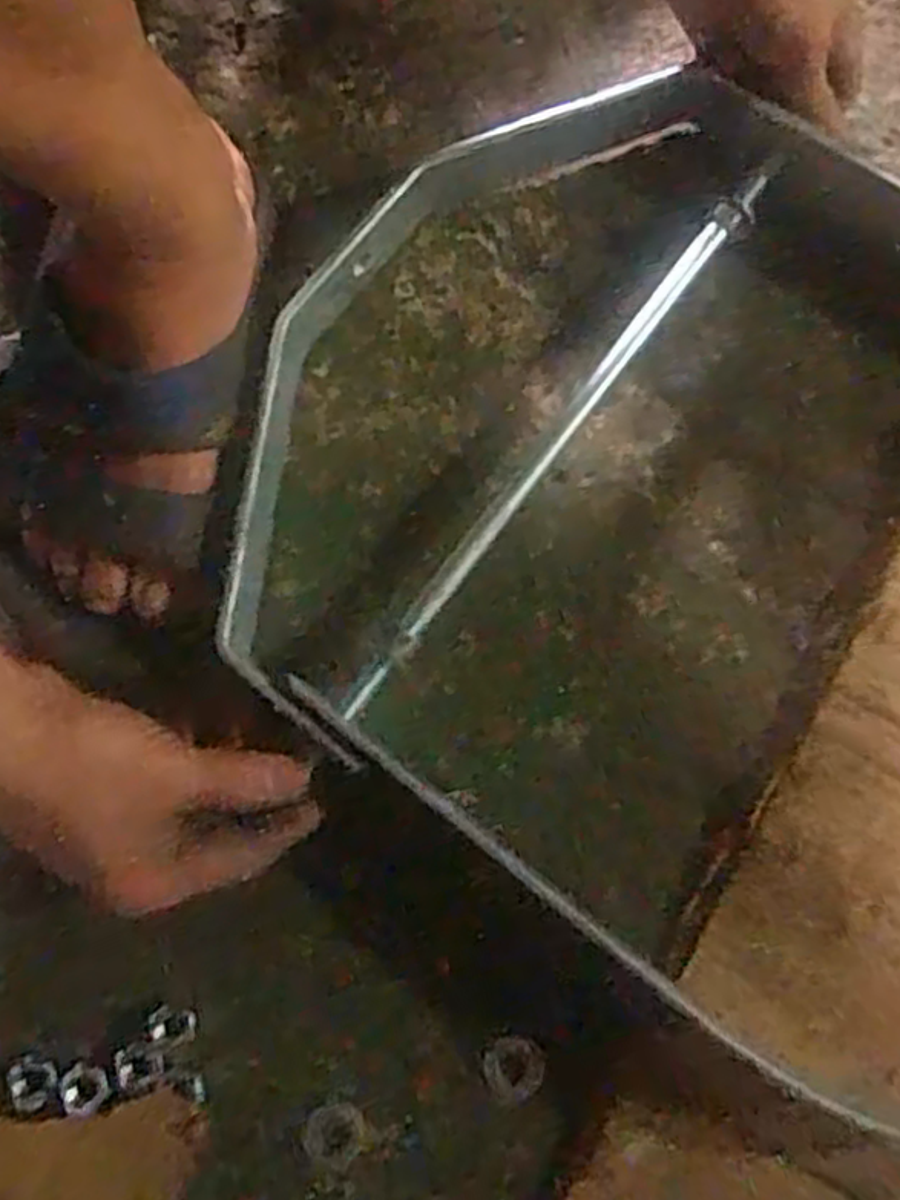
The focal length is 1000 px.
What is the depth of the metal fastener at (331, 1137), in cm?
41.5
